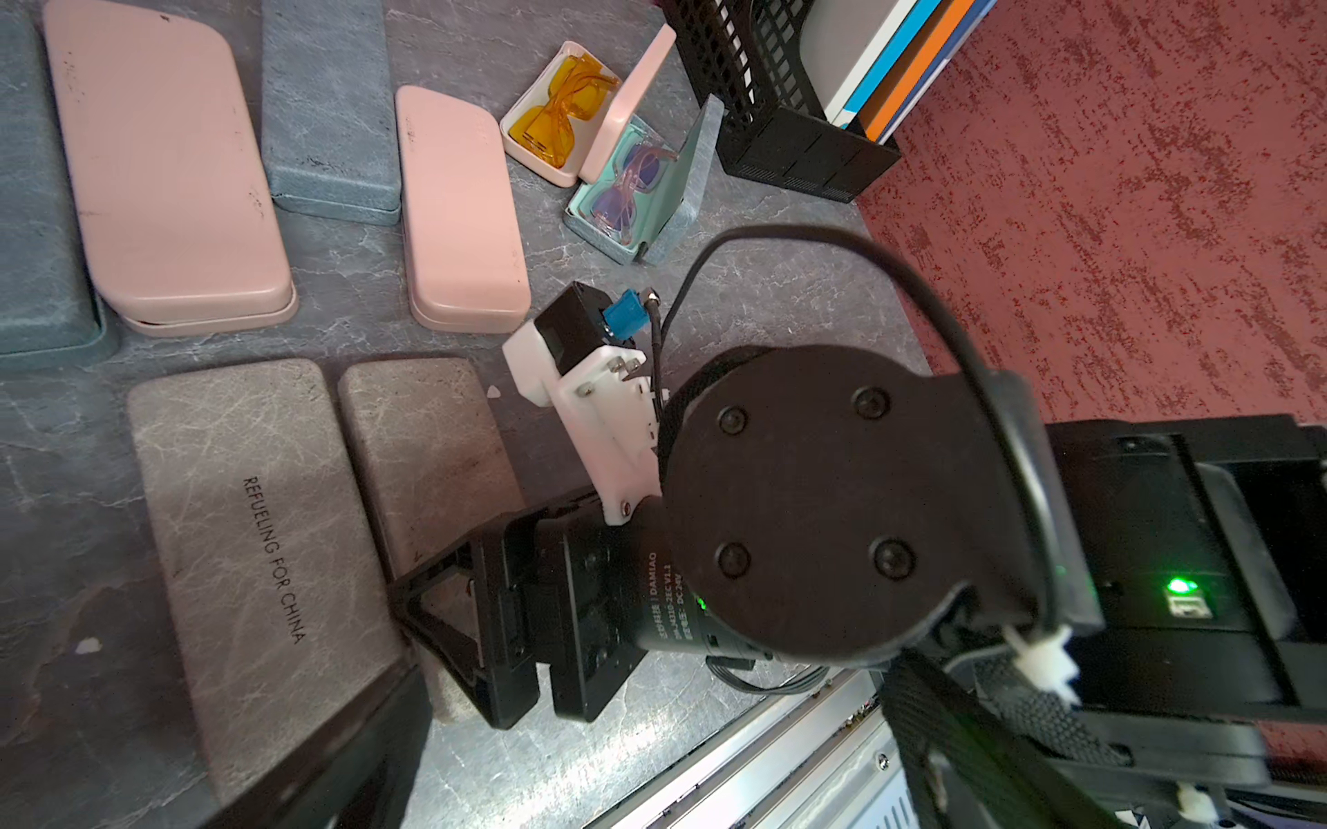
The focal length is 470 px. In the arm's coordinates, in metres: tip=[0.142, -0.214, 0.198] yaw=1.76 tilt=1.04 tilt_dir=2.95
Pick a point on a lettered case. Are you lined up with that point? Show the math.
Lettered case: pixel (238, 517)
Going straight down, the gripper lands at: (526, 667)
Offset right in the image ≈ -0.102 m
Offset up in the image ≈ 0.051 m
Image right, in the arm's axes = (cos(yaw), sin(yaw)) = (cos(1.76), sin(1.76)) = (-0.188, 0.982)
Image up, in the arm's axes = (-sin(yaw), cos(yaw)) = (-0.982, -0.188)
Move = offset right · image right + offset up · image up = -0.102 · (-0.188, 0.982) + 0.051 · (-0.982, -0.188) = (-0.031, -0.110) m
Goal = tip + move = (0.142, -0.214) + (-0.031, -0.110) = (0.111, -0.324) m
Distance to move = √((-0.031)² + (-0.110)²) = 0.114 m
Lined up (within 0.02 m)? 0.114 ≥ 0.02, so no
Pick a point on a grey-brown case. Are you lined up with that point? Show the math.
Grey-brown case: pixel (424, 446)
Going straight down, the gripper lands at: (526, 667)
Offset right in the image ≈ -0.041 m
Offset up in the image ≈ 0.092 m
Image right, in the arm's axes = (cos(yaw), sin(yaw)) = (cos(1.76), sin(1.76)) = (-0.188, 0.982)
Image up, in the arm's axes = (-sin(yaw), cos(yaw)) = (-0.982, -0.188)
Move = offset right · image right + offset up · image up = -0.041 · (-0.188, 0.982) + 0.092 · (-0.982, -0.188) = (-0.083, -0.058) m
Goal = tip + move = (0.142, -0.214) + (-0.083, -0.058) = (0.059, -0.272) m
Distance to move = √((-0.083)² + (-0.058)²) = 0.101 m
Lined up (within 0.02 m)? 0.101 ≥ 0.02, so no
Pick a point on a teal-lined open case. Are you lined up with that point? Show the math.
Teal-lined open case: pixel (632, 193)
Going straight down, the gripper lands at: (526, 667)
Offset right in the image ≈ 0.086 m
Offset up in the image ≈ 0.363 m
Image right, in the arm's axes = (cos(yaw), sin(yaw)) = (cos(1.76), sin(1.76)) = (-0.188, 0.982)
Image up, in the arm's axes = (-sin(yaw), cos(yaw)) = (-0.982, -0.188)
Move = offset right · image right + offset up · image up = 0.086 · (-0.188, 0.982) + 0.363 · (-0.982, -0.188) = (-0.373, 0.016) m
Goal = tip + move = (0.142, -0.214) + (-0.373, 0.016) = (-0.231, -0.198) m
Distance to move = √((-0.373)² + 0.016²) = 0.373 m
Lined up (within 0.02 m)? 0.373 ≥ 0.02, so no
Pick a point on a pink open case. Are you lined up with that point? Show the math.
Pink open case: pixel (569, 119)
Going straight down, the gripper lands at: (526, 667)
Offset right in the image ≈ 0.017 m
Offset up in the image ≈ 0.397 m
Image right, in the arm's axes = (cos(yaw), sin(yaw)) = (cos(1.76), sin(1.76)) = (-0.188, 0.982)
Image up, in the arm's axes = (-sin(yaw), cos(yaw)) = (-0.982, -0.188)
Move = offset right · image right + offset up · image up = 0.017 · (-0.188, 0.982) + 0.397 · (-0.982, -0.188) = (-0.393, -0.058) m
Goal = tip + move = (0.142, -0.214) + (-0.393, -0.058) = (-0.251, -0.272) m
Distance to move = √((-0.393)² + (-0.058)²) = 0.397 m
Lined up (within 0.02 m)? 0.397 ≥ 0.02, so no
